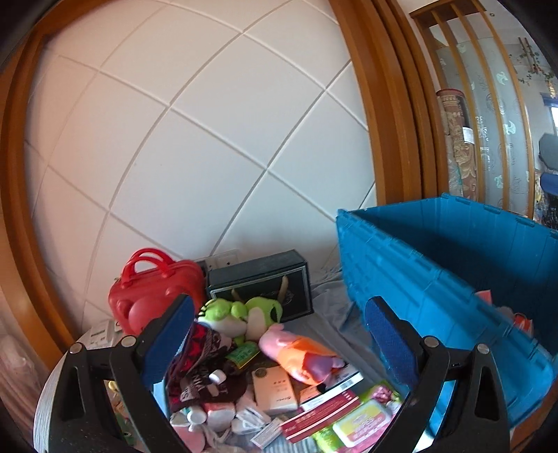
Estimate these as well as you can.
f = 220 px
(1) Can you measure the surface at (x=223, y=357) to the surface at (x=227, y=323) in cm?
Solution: approximately 8.1 centimeters
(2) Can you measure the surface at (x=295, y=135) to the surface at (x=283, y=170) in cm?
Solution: approximately 14.1 centimeters
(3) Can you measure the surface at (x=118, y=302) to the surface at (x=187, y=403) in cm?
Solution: approximately 33.3 centimeters
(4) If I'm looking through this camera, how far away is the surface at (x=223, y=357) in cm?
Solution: approximately 38.2 centimeters
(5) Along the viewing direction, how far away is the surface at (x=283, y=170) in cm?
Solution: approximately 73.8 centimeters
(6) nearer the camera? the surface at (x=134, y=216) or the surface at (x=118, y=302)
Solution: the surface at (x=118, y=302)
